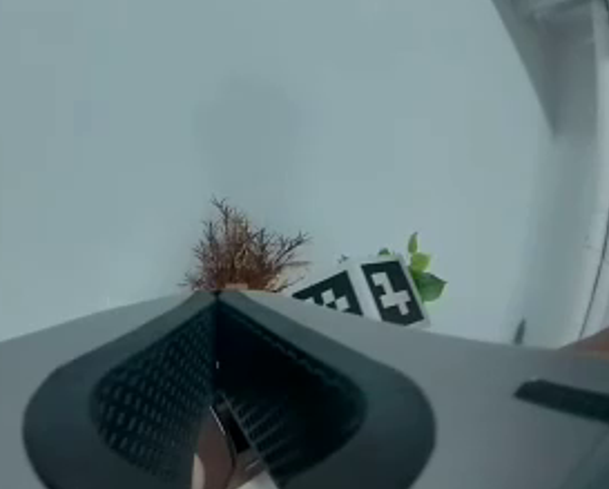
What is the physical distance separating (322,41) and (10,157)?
0.789m

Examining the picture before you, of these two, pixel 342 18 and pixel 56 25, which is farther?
pixel 342 18

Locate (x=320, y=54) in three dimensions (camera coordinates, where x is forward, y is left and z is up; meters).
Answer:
(0.755, -0.057, 0.459)

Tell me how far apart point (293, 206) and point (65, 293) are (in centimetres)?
55.1

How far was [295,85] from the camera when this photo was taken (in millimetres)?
744

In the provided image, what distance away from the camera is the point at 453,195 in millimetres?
1056

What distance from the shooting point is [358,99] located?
2.723 ft

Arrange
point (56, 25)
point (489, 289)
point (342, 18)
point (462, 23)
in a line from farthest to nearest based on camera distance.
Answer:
point (489, 289) → point (462, 23) → point (342, 18) → point (56, 25)

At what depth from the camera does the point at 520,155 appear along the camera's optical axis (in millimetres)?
1207

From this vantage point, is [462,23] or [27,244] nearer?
[27,244]

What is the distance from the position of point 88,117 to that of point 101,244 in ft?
0.903

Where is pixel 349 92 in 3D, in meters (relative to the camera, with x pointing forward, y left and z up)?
(0.814, -0.128, 0.376)

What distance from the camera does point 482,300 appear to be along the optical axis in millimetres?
1236

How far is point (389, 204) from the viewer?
939 millimetres

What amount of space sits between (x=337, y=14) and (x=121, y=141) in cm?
64.1

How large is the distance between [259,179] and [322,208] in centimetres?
17.9

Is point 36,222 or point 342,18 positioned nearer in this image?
point 36,222

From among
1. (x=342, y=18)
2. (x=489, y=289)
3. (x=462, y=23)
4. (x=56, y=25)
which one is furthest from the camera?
(x=489, y=289)

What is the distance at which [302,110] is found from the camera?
0.765 m

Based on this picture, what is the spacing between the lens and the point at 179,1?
0.573 meters

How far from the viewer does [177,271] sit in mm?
721

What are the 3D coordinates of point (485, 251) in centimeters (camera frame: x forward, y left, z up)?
(118.5, -61.9, -4.7)

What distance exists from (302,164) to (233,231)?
0.778 feet
